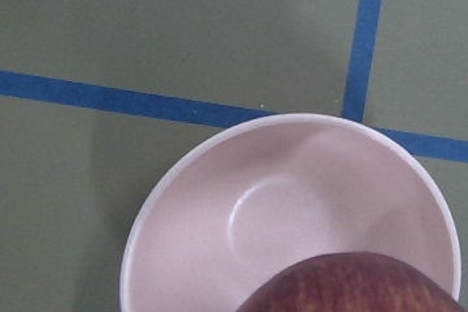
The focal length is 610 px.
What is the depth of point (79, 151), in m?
0.25
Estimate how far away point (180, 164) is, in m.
0.20
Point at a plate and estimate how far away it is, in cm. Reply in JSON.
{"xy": [282, 190], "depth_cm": 25.6}
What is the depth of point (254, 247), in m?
0.26
